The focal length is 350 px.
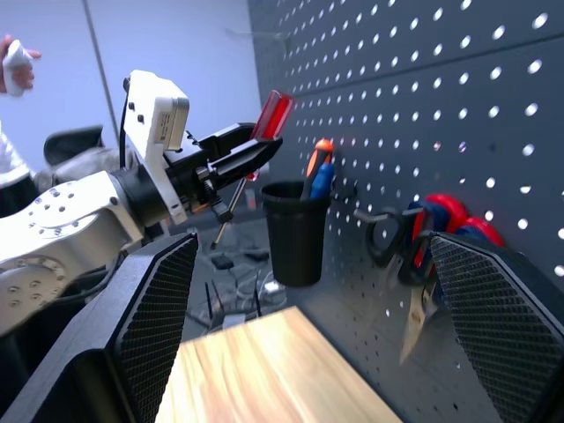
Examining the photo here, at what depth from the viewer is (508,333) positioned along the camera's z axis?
72 millimetres

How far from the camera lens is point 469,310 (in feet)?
0.282

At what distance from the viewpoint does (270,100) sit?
11.41 inches

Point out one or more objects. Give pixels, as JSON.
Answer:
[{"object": "black cup", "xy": [294, 232]}]

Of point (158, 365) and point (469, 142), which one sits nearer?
point (158, 365)

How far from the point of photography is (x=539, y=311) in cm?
6.4

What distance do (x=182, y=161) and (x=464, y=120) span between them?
20.2cm

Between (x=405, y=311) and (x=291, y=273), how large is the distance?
129 mm

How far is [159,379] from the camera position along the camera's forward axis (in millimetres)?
74

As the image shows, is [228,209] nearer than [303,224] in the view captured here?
Yes

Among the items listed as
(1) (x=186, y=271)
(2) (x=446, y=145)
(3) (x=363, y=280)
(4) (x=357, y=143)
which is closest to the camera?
(1) (x=186, y=271)

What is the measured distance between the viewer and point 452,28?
0.229 meters

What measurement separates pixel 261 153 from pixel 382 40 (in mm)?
141

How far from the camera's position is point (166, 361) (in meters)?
0.078

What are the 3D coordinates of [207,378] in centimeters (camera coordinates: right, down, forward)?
(-10.6, 24.7, 51.5)

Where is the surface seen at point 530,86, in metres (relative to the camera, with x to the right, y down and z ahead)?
(0.141, -0.070, 0.191)

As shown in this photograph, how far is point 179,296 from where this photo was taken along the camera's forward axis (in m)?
0.087

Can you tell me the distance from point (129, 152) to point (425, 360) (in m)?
0.335
